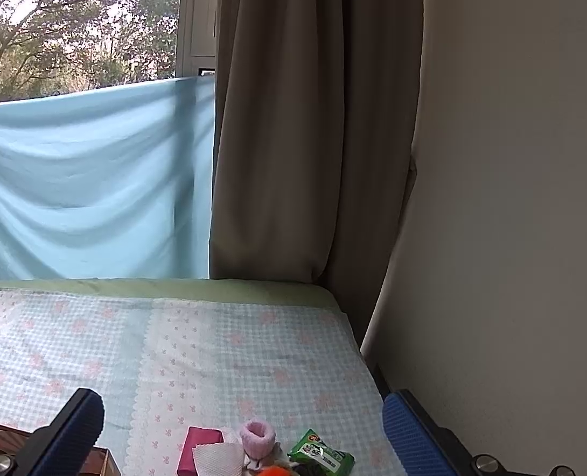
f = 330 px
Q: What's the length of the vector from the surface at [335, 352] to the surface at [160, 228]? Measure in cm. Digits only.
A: 75.7
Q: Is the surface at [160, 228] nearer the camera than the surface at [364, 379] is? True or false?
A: False
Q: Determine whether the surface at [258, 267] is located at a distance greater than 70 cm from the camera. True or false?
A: True
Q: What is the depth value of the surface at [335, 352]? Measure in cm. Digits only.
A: 78.4
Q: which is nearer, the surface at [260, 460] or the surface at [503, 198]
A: surface at [260, 460]
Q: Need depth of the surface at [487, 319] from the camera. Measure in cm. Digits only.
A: 58.6
